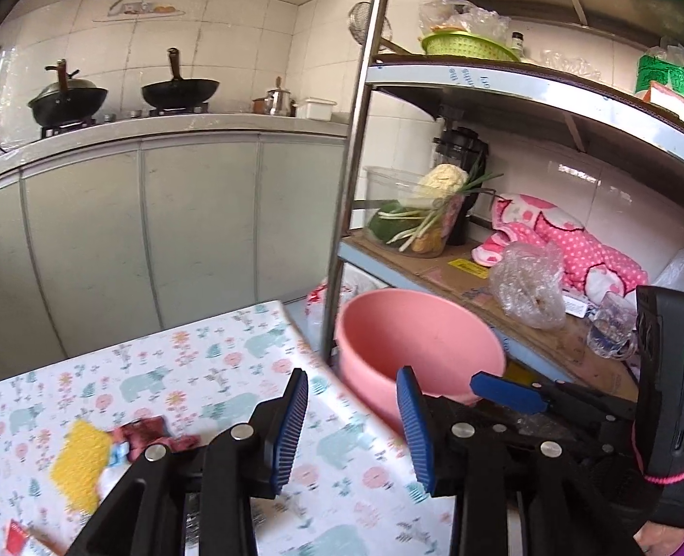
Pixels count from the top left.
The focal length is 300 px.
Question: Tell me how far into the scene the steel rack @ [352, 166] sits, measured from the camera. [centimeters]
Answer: 60.4 cm

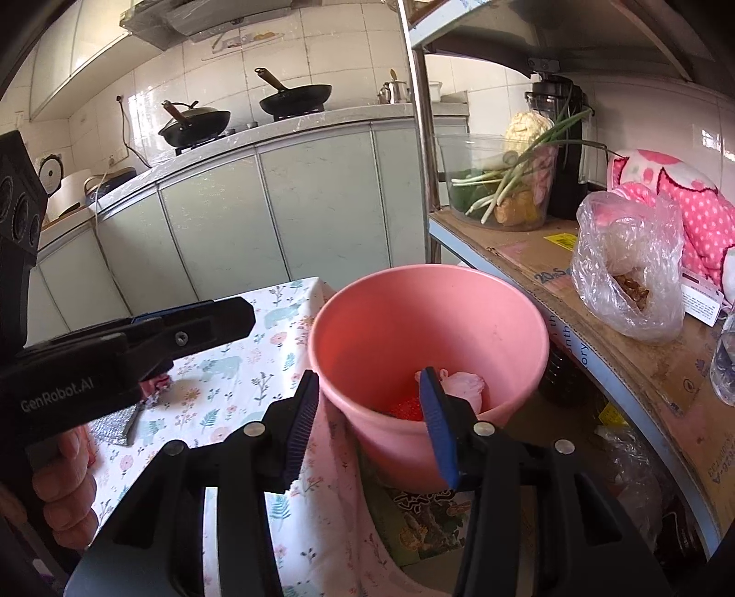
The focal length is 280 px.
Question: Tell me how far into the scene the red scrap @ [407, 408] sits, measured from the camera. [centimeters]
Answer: 39.0 cm

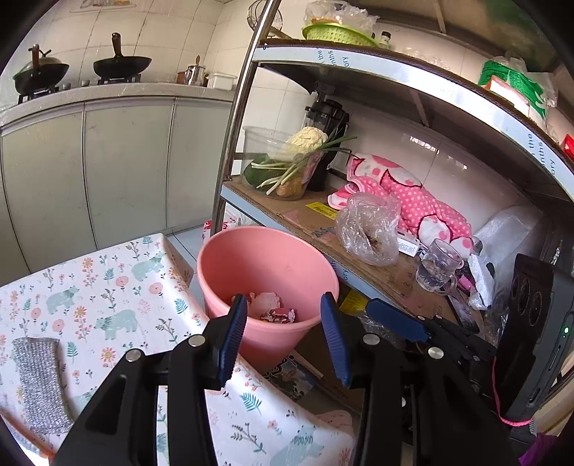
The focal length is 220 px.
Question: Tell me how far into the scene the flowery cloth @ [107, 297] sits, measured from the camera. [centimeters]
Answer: 23.6 cm

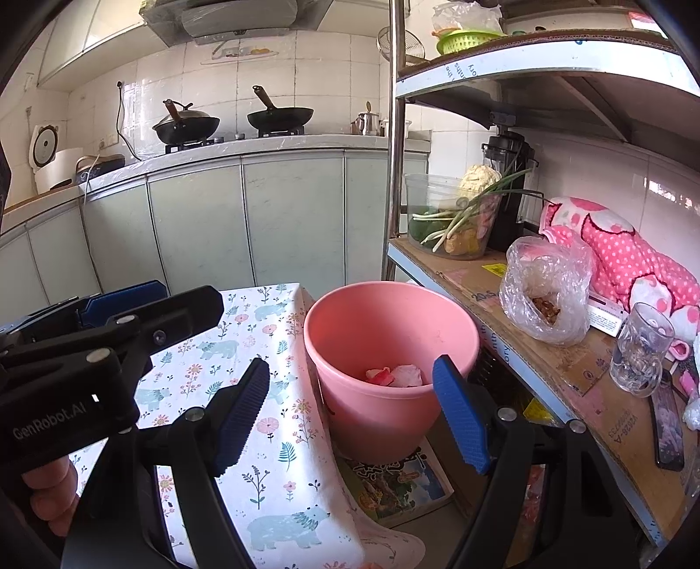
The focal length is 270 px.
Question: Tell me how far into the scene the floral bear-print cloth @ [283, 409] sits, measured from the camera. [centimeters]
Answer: 25.9 cm

